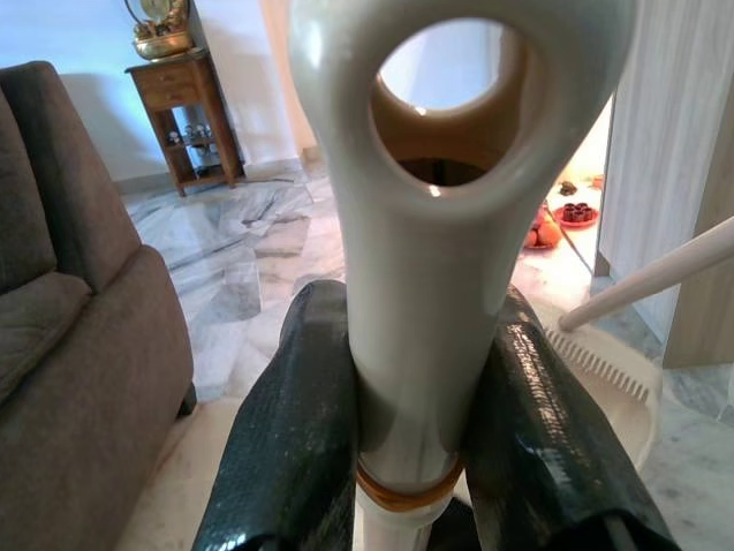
| camera depth of pixel 358,326 | 6 centimeters |
| measured depth of pixel 685,308 | 94 centimeters |
| nearer item, pixel 670,239 vs pixel 17,108 | pixel 17,108 |
| depth of pixel 384,336 | 6 centimeters |
